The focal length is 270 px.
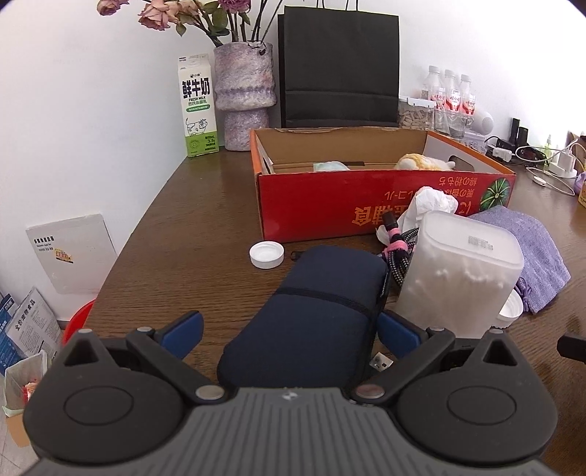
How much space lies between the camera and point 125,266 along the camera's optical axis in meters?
0.243

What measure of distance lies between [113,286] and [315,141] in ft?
1.192

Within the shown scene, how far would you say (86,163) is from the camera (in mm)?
610

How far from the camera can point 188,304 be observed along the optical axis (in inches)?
7.92

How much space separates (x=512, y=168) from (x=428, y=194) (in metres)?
0.579

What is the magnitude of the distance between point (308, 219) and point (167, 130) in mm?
559

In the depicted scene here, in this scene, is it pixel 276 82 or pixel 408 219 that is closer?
pixel 408 219

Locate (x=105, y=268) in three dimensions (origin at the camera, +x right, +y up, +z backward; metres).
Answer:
(-0.658, -0.082, -0.806)

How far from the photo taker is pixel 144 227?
30.6cm

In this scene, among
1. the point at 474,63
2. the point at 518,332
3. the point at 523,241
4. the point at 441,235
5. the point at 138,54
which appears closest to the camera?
the point at 441,235

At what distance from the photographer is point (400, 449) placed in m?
0.039

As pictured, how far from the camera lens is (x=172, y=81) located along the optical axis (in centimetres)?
54.0

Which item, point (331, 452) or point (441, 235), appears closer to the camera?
point (331, 452)

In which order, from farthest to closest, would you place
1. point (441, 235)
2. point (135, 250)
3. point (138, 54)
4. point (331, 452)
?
point (138, 54) → point (135, 250) → point (441, 235) → point (331, 452)

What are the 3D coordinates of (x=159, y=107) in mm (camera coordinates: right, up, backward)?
(-332, 347, -571)

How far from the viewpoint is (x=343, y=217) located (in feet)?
0.832

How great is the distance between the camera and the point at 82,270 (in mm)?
797

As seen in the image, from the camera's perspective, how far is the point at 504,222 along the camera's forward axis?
0.227 m

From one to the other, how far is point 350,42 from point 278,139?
29.8 centimetres

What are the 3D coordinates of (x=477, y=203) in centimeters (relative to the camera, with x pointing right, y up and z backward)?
(22.3, 5.0, -26.9)

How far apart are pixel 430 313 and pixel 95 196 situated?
87.9cm

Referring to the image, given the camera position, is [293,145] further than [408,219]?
Yes

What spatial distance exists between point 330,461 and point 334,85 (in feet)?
1.980
